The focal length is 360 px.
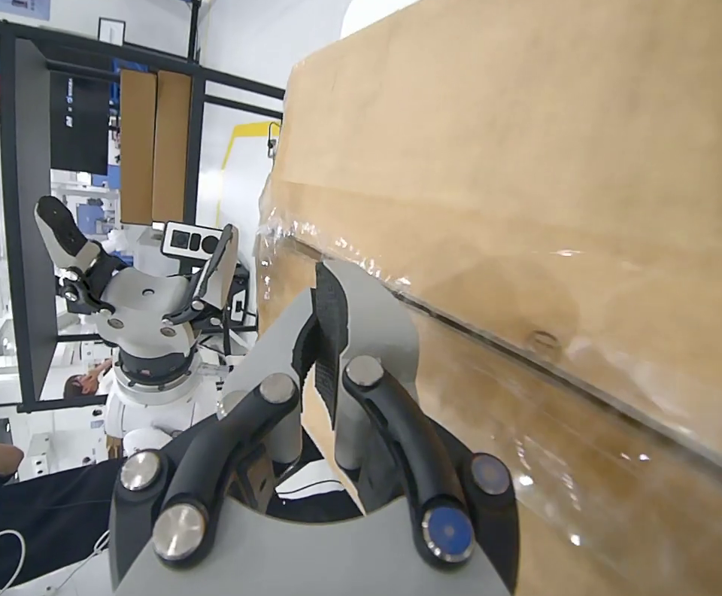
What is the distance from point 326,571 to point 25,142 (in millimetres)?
882

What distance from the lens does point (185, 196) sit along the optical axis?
697mm

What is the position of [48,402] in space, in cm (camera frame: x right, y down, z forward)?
(-66.6, 22.8, 73.6)

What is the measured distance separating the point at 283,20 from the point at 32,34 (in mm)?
1354

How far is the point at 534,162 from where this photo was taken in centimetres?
9.9

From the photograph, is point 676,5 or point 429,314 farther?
point 429,314

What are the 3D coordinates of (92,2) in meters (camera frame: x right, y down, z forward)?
(-1.974, -2.156, 2.217)

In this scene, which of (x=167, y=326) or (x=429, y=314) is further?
(x=167, y=326)

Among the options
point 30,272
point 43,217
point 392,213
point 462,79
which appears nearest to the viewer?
point 462,79

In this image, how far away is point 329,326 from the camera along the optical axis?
105mm

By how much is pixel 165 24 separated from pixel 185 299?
3.378 metres

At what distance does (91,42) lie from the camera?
526 mm

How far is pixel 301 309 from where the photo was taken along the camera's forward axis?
0.368ft

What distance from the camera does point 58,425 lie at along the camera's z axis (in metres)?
3.835

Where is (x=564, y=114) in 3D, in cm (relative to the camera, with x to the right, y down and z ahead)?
(5.3, -4.7, 9.2)

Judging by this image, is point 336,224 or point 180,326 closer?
point 336,224

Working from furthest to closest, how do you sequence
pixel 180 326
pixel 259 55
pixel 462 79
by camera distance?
pixel 259 55 → pixel 180 326 → pixel 462 79

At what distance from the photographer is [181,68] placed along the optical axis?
2.006 feet

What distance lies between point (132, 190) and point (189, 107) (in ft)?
0.657

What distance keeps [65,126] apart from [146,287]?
3.570m

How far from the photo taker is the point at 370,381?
0.082 meters

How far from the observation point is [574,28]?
8.9cm

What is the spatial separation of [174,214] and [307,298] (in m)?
0.708
